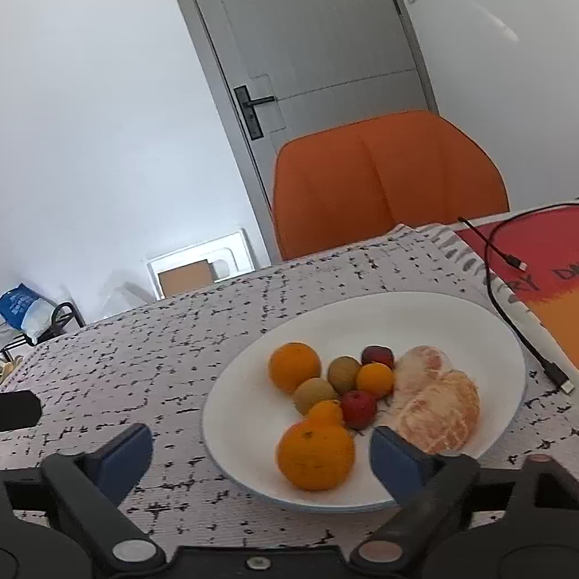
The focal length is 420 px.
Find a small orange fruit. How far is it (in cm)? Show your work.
Position in the image: (373, 379)
Opposite edges: (358, 371), (393, 386)
Span in the image = √((393 - 358)² + (386 - 371)²) = 38 px
Physical span ≈ 2.5 cm
Distance = focal length × physical span / span in the image = 420 × 2.5 / 38 = 27.6 cm
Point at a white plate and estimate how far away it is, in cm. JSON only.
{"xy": [248, 414], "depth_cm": 28.2}
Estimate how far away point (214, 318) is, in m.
0.489
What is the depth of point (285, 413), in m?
0.290
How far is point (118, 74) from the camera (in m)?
1.467
